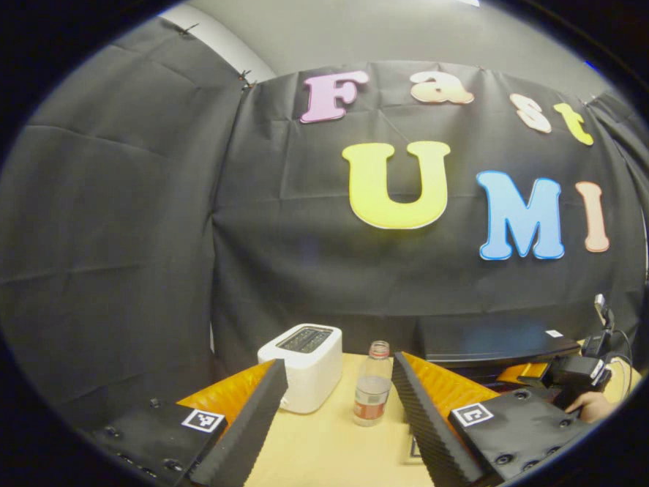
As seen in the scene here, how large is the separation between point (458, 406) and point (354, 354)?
72.6cm

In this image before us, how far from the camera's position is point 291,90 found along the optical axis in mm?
897

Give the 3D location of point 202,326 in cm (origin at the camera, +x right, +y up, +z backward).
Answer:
(-43.2, -32.4, -69.4)

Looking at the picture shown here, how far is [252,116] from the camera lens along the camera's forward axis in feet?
3.053

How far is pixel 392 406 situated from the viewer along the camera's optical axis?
1.317 feet

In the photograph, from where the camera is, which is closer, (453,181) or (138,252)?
(138,252)

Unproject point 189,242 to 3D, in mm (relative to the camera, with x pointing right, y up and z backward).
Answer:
(-445, 9, -686)

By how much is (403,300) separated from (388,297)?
4.7 cm

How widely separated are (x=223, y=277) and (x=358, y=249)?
507mm

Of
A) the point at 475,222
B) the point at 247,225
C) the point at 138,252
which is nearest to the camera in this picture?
the point at 138,252

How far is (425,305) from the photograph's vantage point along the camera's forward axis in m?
0.649

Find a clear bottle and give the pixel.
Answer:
(372, 386)

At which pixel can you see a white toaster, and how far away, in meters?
(301, 366), 0.367 meters

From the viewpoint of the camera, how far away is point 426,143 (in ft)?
2.254

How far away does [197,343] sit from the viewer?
2.153ft

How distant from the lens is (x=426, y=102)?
704 mm

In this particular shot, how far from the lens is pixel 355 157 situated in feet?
2.471

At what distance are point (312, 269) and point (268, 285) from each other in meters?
0.181
